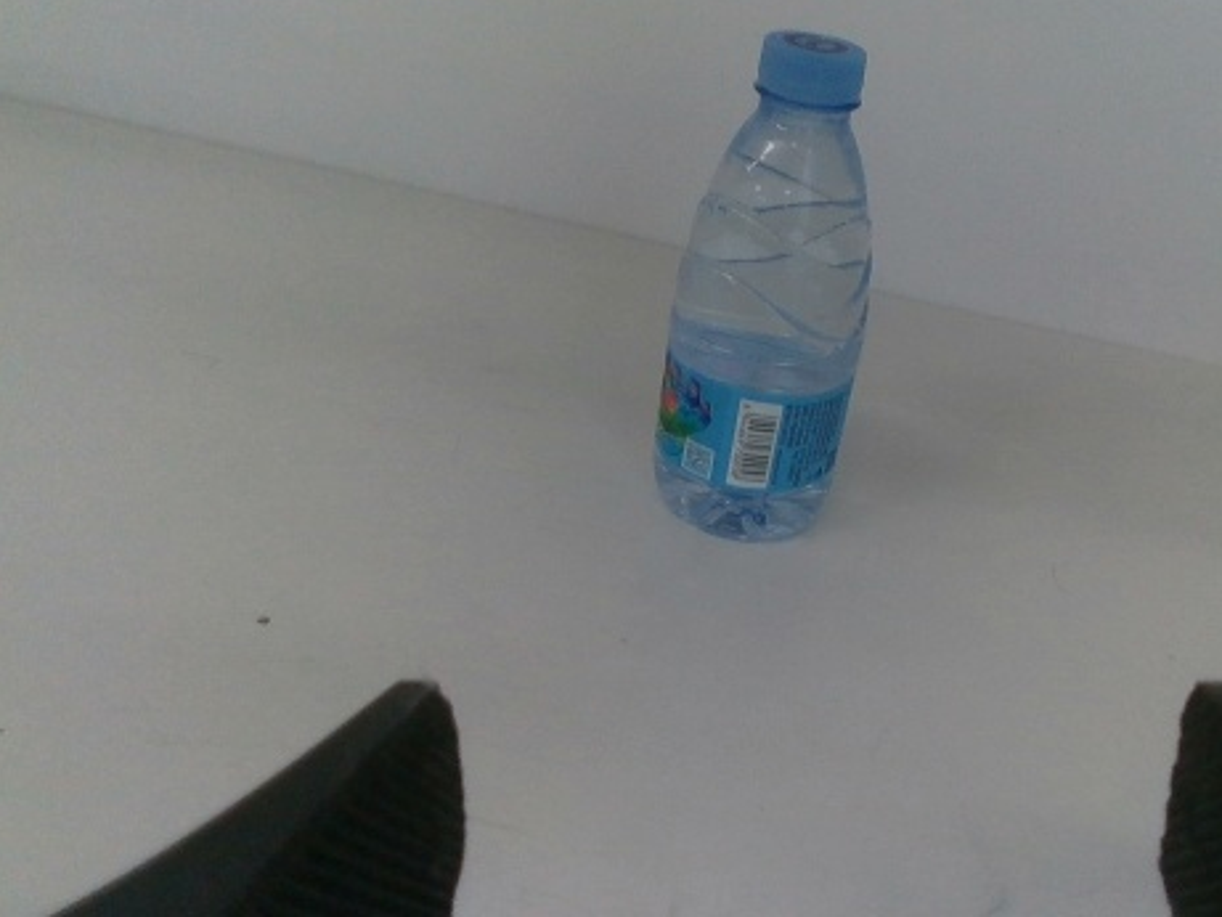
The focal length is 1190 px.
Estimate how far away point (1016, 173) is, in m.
0.598
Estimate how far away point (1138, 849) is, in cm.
32.3
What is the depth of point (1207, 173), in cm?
58.6
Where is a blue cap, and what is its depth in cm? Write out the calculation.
Pixel: (809, 64)
Endpoints: (763, 60), (861, 80)
Size in pixels = √((861 − 763)² + (80 − 60)²) = 100 px
True size ≈ 3.0 cm
Depth = focal length × true size / size in pixels = 1190 × 3.0 / 100 = 35.7 cm
